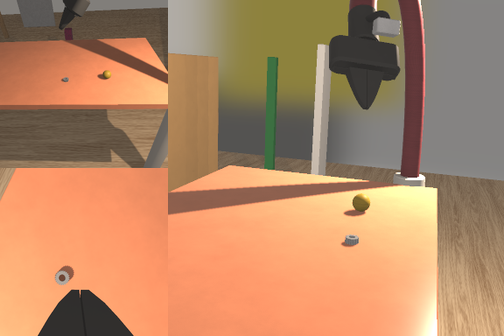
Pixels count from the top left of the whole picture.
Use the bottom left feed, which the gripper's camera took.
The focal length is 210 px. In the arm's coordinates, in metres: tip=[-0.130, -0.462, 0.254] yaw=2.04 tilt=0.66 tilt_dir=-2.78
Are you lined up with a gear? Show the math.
Gear: pixel (65, 277)
Spot straight below the gripper: (56, 280)
Offset right in the picture ~ 0.016 m
Offset up in the picture ~ 0.005 m
Picture right, in the arm's axes = (cos(yaw), sin(yaw)) = (cos(2.04), sin(2.04)) = (-0.452, 0.892)
Picture up, in the arm's axes = (-sin(yaw), cos(yaw)) = (-0.892, -0.452)
Move = offset right * picture right + offset up * picture up = 0.016 * (-0.452, 0.892) + 0.005 * (-0.892, -0.452) = (-0.012, 0.012) m
Goal = tip + move = (-0.130, -0.462) + (-0.012, 0.012) = (-0.142, -0.450) m
Distance to move = sqrt((-0.012)**2 + 0.012**2) = 0.017 m
Lined up (within 0.02 m)? 0.017 < 0.02, so yes
